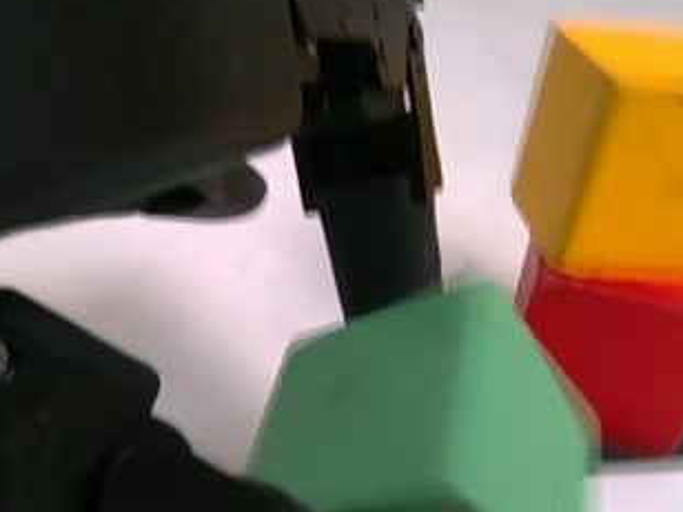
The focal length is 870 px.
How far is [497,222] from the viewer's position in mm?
332

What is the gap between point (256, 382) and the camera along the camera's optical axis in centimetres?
23.8

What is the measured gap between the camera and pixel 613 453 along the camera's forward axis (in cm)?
25.0

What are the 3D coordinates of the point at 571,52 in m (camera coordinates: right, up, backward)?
(0.056, 0.050, -0.228)

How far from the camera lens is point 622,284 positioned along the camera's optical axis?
0.228 metres

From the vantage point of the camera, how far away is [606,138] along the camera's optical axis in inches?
8.23

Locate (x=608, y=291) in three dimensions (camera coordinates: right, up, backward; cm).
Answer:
(6.6, -0.9, -22.7)

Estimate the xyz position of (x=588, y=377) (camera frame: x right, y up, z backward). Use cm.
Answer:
(6.5, -3.3, -24.1)

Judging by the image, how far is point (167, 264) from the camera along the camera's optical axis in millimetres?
277

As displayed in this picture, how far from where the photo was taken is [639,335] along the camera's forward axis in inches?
9.12

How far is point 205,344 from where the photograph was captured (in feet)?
0.814

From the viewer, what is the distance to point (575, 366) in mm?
240
